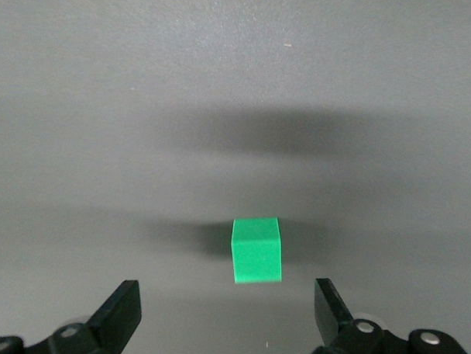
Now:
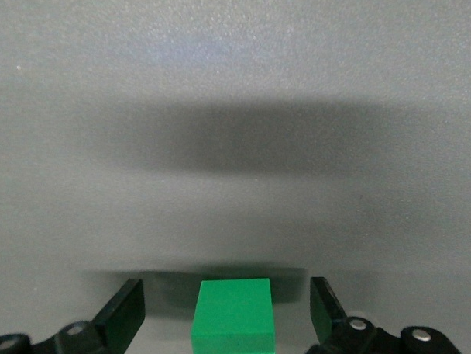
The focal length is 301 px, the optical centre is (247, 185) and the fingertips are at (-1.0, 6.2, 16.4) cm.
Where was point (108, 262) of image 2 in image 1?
[162, 215]
